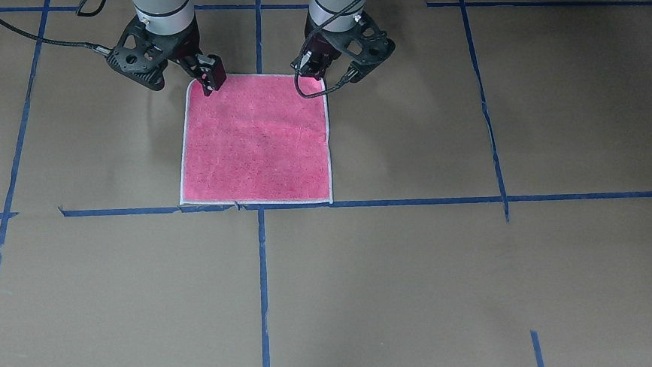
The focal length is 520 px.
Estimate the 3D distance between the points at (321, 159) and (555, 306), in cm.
42.0
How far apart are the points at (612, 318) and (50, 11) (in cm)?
107.6
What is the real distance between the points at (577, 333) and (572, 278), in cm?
8.1
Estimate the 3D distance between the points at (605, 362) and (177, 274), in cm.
64.1
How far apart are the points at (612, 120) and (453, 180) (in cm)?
32.2
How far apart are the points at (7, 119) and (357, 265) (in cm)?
62.5
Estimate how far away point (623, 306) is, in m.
0.79
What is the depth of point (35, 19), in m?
0.96
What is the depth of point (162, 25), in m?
0.68
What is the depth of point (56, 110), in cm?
88.4
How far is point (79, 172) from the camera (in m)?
0.84
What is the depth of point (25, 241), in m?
0.79
